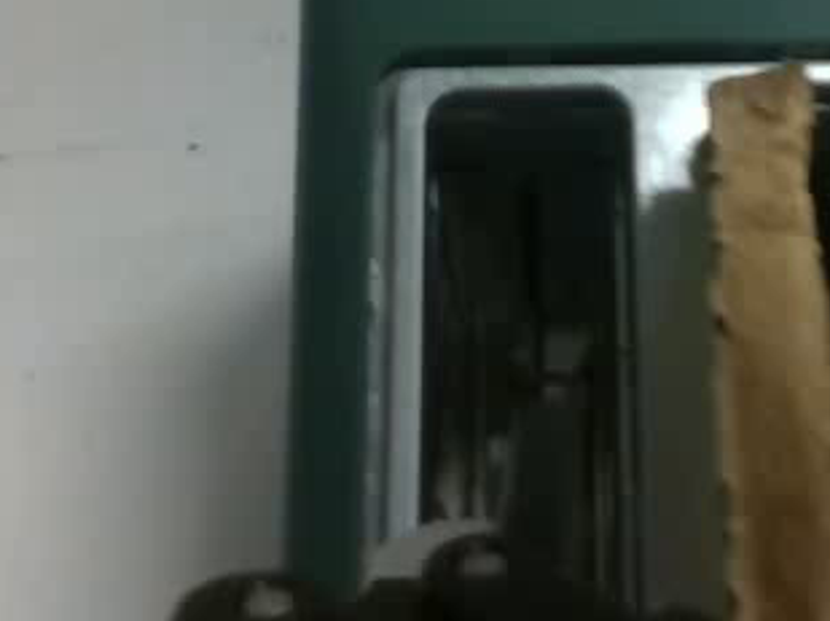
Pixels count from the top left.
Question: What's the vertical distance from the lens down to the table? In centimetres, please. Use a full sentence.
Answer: The lens's height over the table is 42 cm.

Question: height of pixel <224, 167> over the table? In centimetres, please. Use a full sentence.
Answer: Measured up from the table, pixel <224, 167> is at 0 cm.

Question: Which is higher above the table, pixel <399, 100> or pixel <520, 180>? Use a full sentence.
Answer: The one that's higher is pixel <399, 100>.

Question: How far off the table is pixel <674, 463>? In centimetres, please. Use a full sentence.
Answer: Relative to the table, the height of pixel <674, 463> is 17 cm.

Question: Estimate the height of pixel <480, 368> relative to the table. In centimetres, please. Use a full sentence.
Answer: Pixel <480, 368> is 9 cm above the table.

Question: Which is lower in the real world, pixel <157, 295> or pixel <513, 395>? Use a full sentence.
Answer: Of pixel <157, 295> and pixel <513, 395>, pixel <157, 295> is lower.

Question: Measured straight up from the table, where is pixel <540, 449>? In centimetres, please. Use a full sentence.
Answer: Pixel <540, 449> is 7 cm above the table.

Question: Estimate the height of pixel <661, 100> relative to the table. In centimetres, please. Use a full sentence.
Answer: Measured up from the table, pixel <661, 100> is at 17 cm.

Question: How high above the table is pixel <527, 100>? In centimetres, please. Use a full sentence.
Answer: Measured up from the table, pixel <527, 100> is at 16 cm.

